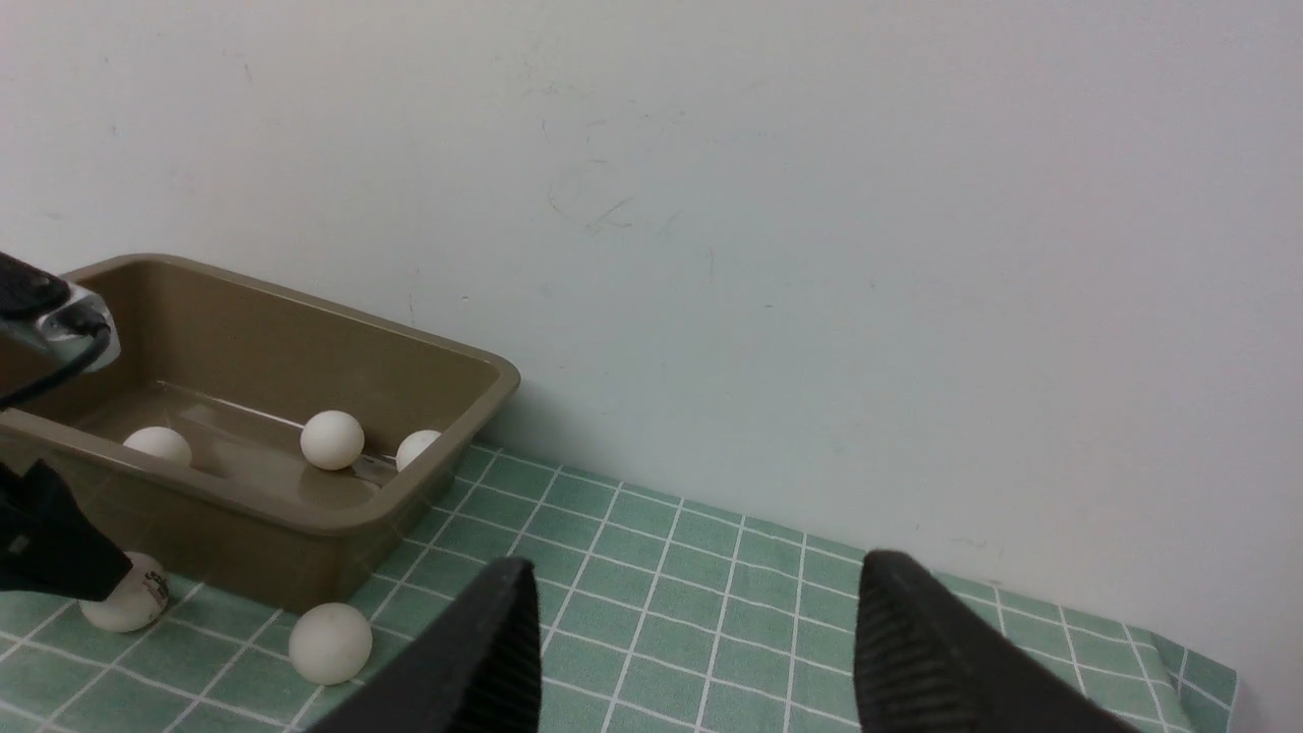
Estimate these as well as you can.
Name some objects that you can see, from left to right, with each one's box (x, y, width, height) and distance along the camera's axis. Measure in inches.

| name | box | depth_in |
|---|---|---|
| brown plastic bin | [0, 255, 520, 357] | 23.0 |
| white ball | [123, 427, 69, 39] | 22.4 |
| white ball | [288, 603, 85, 82] | 18.2 |
| white ball | [300, 410, 65, 60] | 24.5 |
| white ball | [395, 430, 46, 41] | 25.0 |

